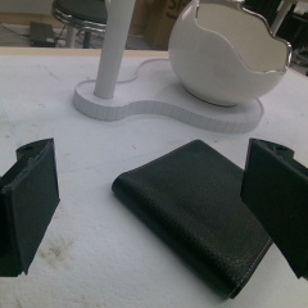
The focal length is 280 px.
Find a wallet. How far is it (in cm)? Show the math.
Position in the image: (197, 208)
Edges: (154, 160), (260, 260)
Span in pixels = sqrt((260 - 154)^2 + (260 - 160)^2) = 146 px
True span: about 9.5 cm
Distance from the camera = focal length * true span / span in pixels = 280 * 9.5 / 146 = 18.2 cm
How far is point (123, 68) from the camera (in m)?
0.360
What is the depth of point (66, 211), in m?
0.177
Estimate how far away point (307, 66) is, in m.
3.368
